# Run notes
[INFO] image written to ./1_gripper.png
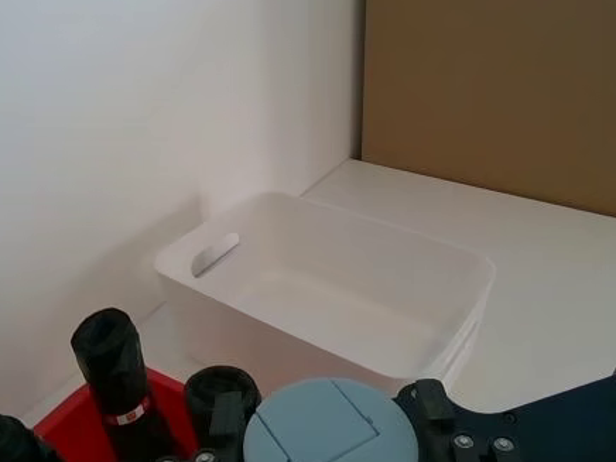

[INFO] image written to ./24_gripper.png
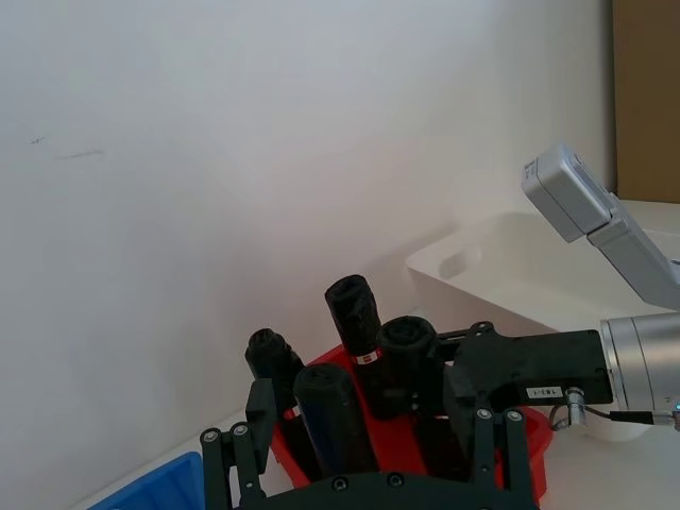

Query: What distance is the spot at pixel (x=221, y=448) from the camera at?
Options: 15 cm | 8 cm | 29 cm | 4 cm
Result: 15 cm
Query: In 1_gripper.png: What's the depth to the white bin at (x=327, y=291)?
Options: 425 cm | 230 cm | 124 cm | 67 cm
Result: 67 cm
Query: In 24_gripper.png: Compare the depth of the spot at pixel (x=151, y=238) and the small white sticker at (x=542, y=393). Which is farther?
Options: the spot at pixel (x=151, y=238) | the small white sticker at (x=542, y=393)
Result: the spot at pixel (x=151, y=238)
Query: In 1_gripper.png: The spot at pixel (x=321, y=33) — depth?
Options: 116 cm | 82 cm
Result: 82 cm
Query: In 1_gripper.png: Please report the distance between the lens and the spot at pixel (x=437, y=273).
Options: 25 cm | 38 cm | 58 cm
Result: 58 cm
